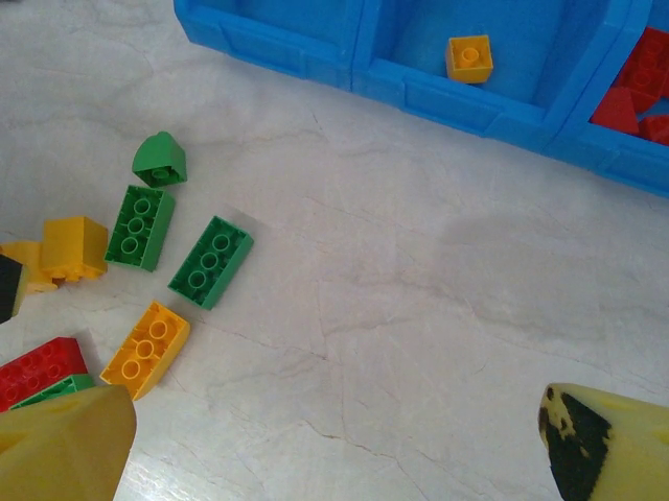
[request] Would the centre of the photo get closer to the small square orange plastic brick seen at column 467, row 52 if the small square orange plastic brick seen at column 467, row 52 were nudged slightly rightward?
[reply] No.
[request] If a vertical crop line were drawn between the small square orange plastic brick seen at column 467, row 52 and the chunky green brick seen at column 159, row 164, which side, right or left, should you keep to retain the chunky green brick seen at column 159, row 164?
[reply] Left.
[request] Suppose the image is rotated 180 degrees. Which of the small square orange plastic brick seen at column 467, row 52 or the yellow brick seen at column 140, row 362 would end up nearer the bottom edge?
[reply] The small square orange plastic brick.
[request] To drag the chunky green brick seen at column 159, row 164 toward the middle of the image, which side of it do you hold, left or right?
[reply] Right.
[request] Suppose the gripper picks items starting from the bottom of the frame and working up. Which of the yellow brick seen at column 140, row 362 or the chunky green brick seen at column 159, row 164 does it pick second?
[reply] The chunky green brick.
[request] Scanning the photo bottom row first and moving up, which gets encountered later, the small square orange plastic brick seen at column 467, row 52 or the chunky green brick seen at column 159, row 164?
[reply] The small square orange plastic brick.
